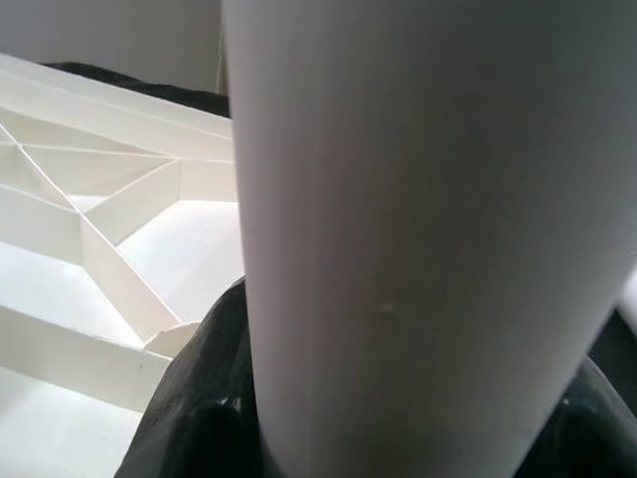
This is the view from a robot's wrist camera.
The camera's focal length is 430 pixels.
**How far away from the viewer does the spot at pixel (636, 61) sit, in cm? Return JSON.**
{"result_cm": 3.9}

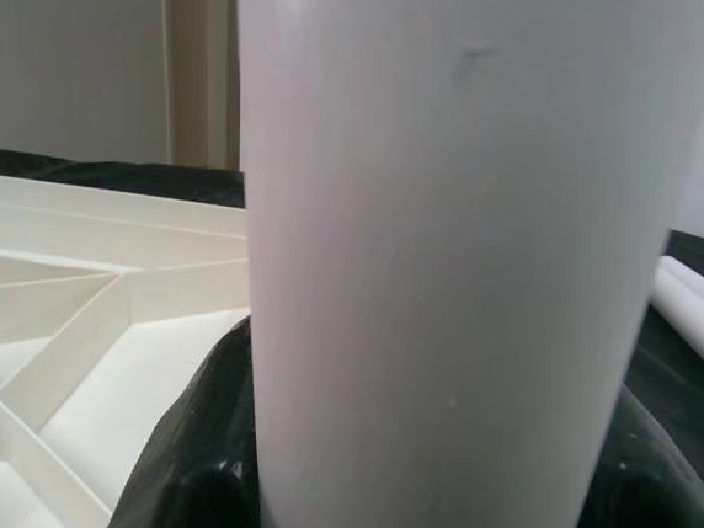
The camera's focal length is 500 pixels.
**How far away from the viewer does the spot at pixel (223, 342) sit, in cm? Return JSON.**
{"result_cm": 7.3}

